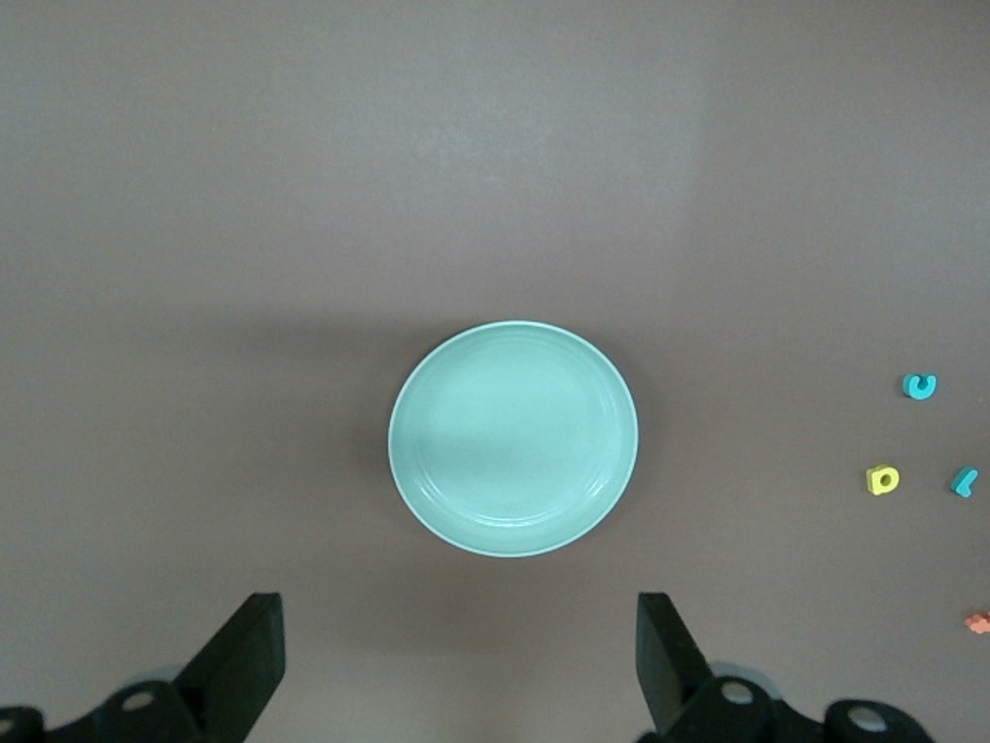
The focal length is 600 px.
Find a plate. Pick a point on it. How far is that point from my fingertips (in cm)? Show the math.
Where the fingertips would meet: at (462, 605), depth ≈ 16.4 cm
Plate: at (514, 432), depth ≈ 49.6 cm
Ahead = object depth - fingertip depth = 49.6 - 16.4 = 33.2 cm
Right of the fingertips ≈ 2.2 cm
Down from the fingertips ≈ -1.7 cm
Distance = √(ahead² + right² + down²) = √(33.2² + 2.2² + (-1.7)²) = 33.3 cm
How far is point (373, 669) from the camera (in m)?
0.55
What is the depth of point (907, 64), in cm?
44.8
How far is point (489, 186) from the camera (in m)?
0.45
